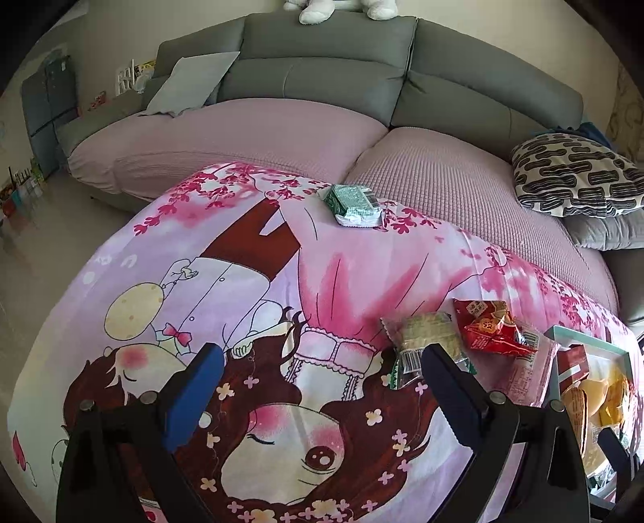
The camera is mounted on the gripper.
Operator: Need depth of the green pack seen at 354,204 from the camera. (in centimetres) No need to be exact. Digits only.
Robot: 27
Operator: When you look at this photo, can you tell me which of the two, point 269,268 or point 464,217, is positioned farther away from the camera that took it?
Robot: point 464,217
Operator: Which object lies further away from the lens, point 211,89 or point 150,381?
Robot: point 211,89
